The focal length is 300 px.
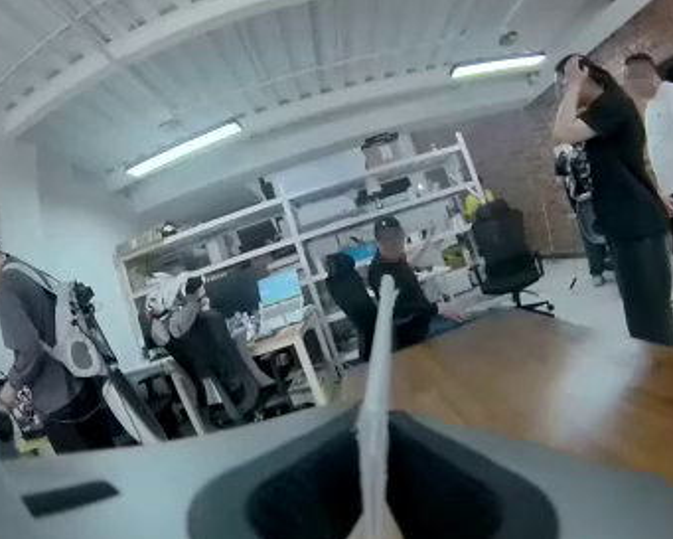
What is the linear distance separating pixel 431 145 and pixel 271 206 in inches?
115.22

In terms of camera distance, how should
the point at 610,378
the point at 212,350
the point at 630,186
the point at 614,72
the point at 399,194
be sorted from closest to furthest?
the point at 610,378 → the point at 630,186 → the point at 212,350 → the point at 614,72 → the point at 399,194

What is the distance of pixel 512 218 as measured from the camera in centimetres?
238.5

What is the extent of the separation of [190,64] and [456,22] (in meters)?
2.477

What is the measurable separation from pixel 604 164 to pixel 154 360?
3.550 m

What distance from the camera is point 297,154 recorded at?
3523 millimetres

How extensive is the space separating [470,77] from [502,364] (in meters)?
3.945

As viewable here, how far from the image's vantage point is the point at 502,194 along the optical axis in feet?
16.344

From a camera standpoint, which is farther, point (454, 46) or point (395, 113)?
point (395, 113)

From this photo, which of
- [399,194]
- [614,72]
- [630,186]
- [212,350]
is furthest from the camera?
[399,194]

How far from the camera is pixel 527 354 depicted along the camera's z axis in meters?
0.579

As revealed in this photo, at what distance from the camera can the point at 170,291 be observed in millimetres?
1556

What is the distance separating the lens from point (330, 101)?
3.025 m

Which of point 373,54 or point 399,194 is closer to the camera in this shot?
point 373,54

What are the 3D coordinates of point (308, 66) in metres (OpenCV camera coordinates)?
(-0.312, -1.918, 2.491)

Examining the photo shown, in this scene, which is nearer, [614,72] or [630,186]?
[630,186]

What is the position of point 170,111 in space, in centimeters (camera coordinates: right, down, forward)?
(-163.6, -147.5, 251.9)

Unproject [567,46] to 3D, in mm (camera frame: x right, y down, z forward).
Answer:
(2753, -2737, 2410)

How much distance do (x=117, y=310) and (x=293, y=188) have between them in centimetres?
288.0

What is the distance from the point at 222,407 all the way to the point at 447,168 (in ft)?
10.409

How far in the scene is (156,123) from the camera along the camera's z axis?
8.569 feet

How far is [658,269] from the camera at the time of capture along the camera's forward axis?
2.413 ft

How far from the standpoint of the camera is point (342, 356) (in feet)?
9.243
